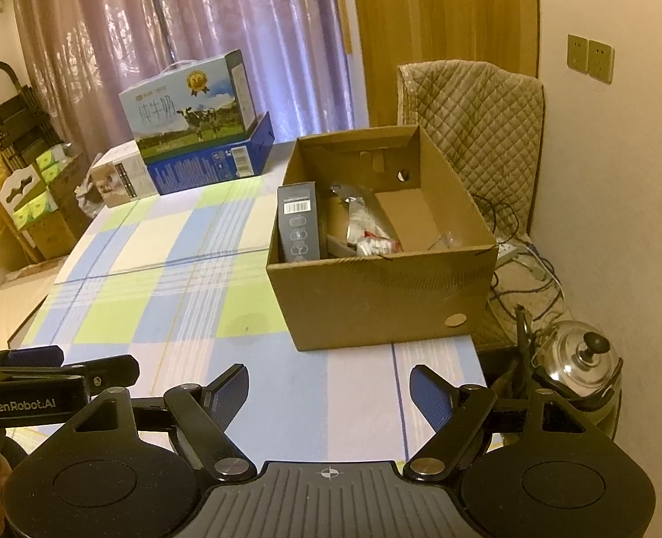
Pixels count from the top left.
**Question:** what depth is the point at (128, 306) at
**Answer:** That's 48.6 centimeters.

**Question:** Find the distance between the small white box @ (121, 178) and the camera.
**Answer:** Approximately 72.4 centimeters.

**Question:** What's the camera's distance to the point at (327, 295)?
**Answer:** Its depth is about 31.3 centimeters.

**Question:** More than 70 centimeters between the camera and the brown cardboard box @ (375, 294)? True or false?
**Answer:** false

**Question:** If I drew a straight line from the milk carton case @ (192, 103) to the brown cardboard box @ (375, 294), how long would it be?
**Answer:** It comes to 59.0 centimeters.

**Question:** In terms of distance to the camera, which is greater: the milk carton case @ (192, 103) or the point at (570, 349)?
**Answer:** The milk carton case @ (192, 103), I'd say.

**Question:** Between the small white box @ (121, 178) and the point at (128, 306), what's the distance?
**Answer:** Somewhere around 43.3 centimeters.

